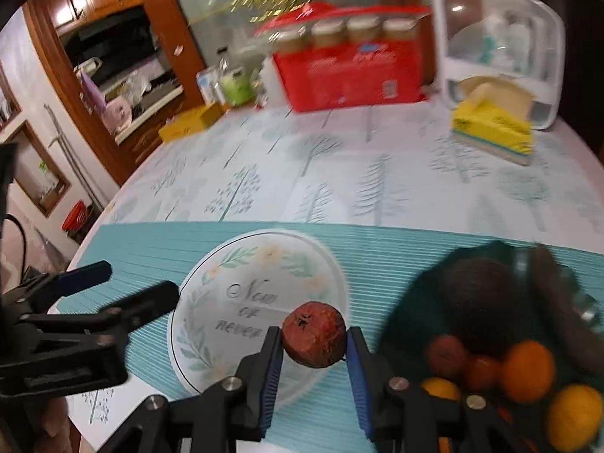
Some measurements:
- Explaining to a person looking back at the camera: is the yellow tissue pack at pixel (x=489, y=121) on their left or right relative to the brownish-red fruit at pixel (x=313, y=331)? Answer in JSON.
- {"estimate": "left"}
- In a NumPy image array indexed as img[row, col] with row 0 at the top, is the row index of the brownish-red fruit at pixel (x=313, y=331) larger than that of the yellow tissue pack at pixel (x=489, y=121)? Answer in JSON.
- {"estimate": "yes"}
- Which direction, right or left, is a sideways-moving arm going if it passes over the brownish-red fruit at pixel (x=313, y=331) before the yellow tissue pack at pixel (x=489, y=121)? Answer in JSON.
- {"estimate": "right"}
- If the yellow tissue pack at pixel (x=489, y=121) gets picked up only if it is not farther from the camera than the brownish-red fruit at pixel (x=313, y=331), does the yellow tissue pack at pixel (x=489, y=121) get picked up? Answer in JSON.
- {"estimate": "no"}
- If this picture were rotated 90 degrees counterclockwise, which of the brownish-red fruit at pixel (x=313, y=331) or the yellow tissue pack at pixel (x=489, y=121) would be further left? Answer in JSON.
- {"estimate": "the yellow tissue pack"}
